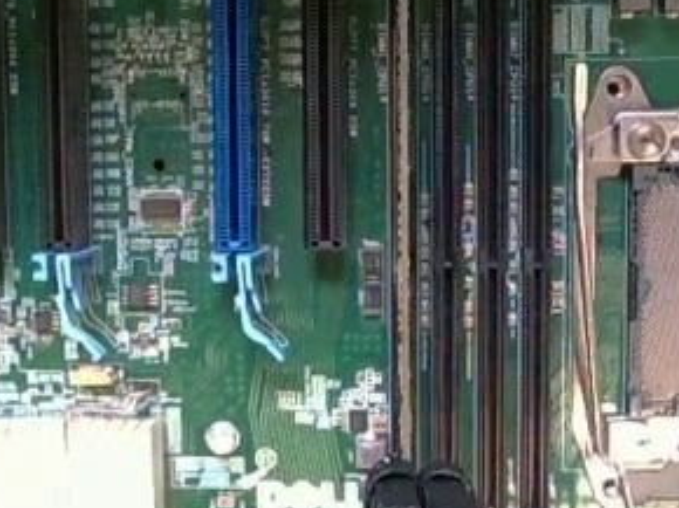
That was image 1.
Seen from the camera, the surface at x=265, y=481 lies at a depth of 8.8 inches.
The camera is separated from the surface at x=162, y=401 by 8.8 inches.
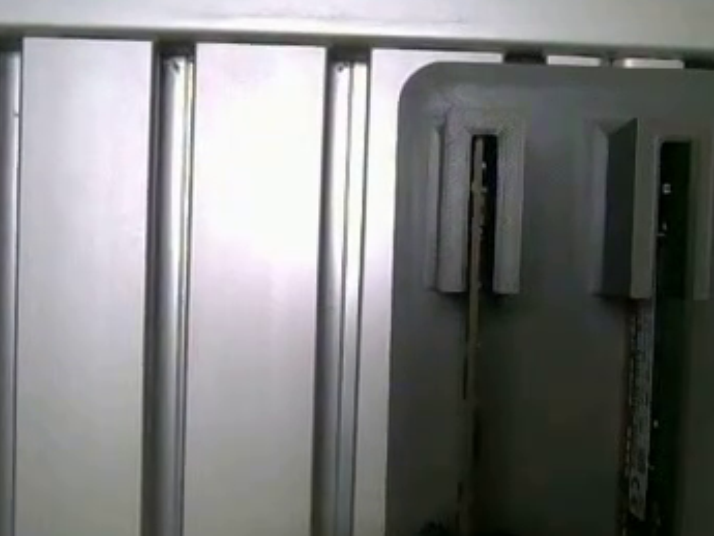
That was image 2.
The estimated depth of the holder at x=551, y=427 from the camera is 6.8 inches.
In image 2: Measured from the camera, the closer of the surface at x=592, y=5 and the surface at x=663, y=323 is the surface at x=663, y=323.
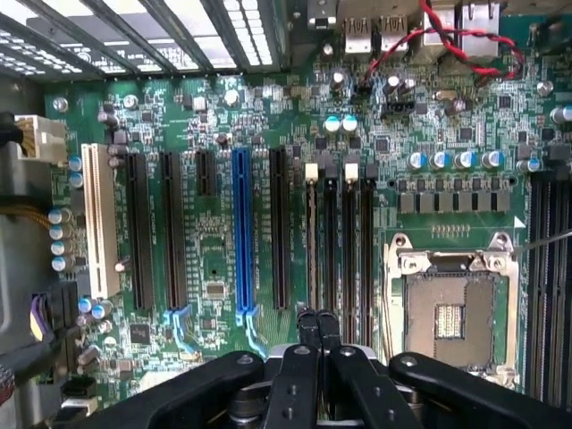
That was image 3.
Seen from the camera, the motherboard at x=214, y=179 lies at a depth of 7.8 inches.
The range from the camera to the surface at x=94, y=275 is 7.7 inches.
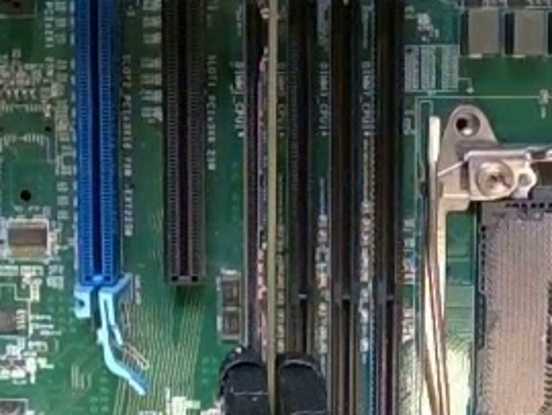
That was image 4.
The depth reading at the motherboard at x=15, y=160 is 7.6 inches.
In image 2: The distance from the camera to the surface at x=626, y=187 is 6.3 inches.
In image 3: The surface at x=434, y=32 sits 6.4 inches from the camera.
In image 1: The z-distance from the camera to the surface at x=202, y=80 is 8.6 inches.
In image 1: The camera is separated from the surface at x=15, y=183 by 8.7 inches.
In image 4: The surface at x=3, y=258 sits 7.8 inches from the camera.
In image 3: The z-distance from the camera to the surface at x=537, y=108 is 7.5 inches.
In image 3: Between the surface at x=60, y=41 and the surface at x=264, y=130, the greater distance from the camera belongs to the surface at x=264, y=130.
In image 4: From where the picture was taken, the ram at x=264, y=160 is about 7.7 inches away.
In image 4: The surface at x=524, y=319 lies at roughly 8.0 inches from the camera.
